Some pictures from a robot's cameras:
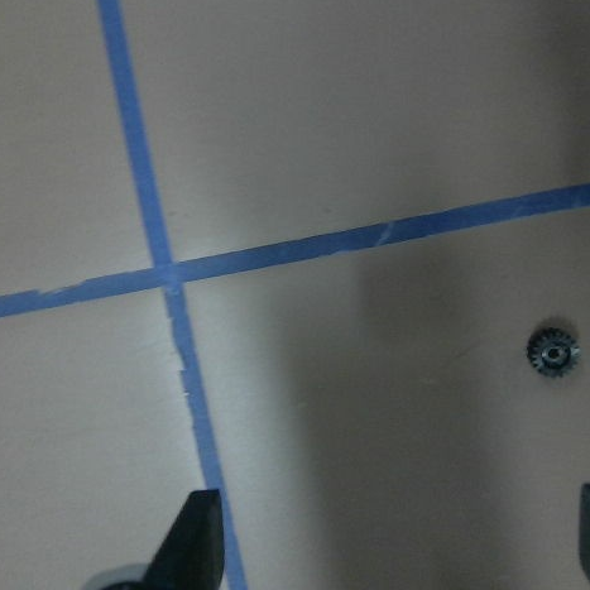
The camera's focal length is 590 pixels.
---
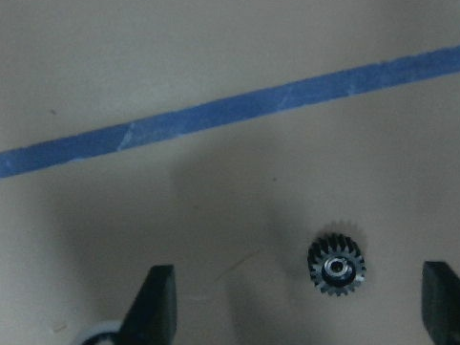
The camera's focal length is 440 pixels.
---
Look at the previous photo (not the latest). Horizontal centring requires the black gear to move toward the left.
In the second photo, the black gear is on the right.
